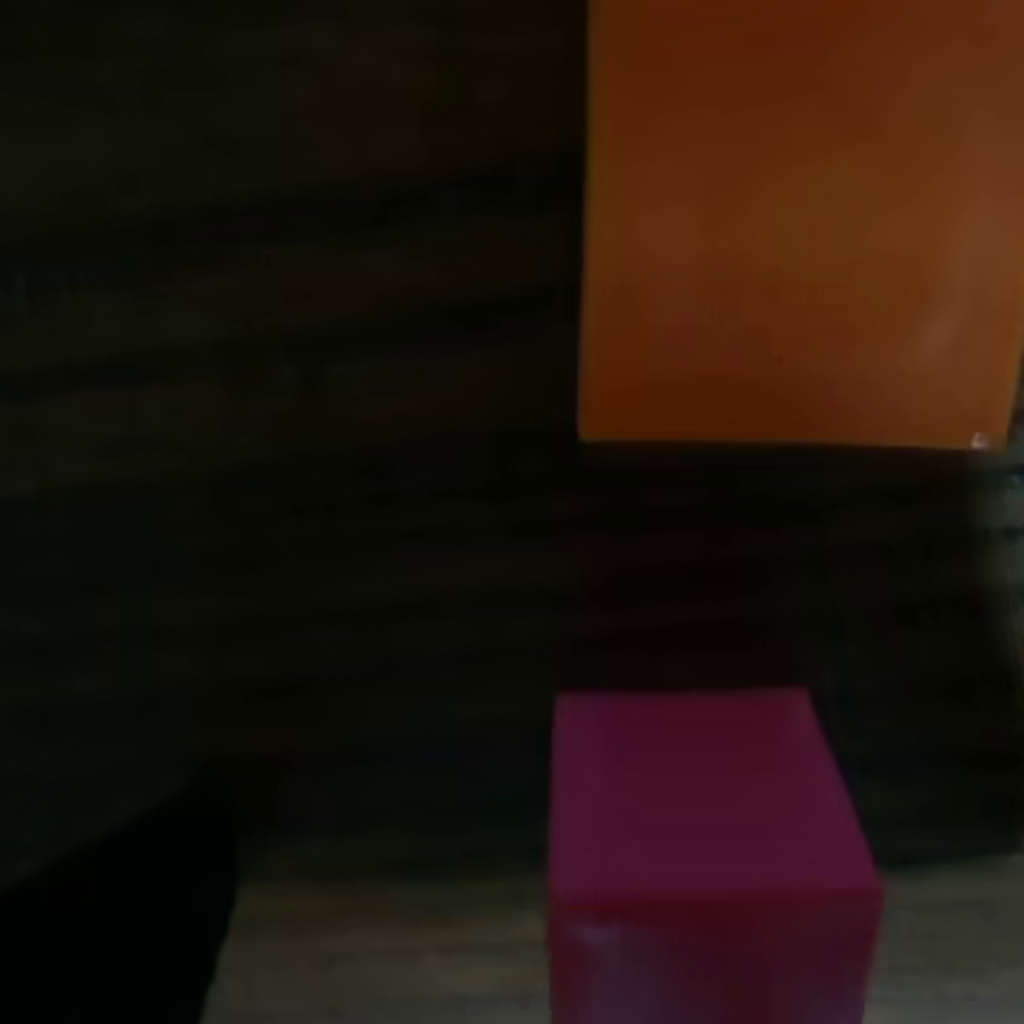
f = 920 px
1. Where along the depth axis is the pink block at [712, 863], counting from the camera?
~6.9 cm
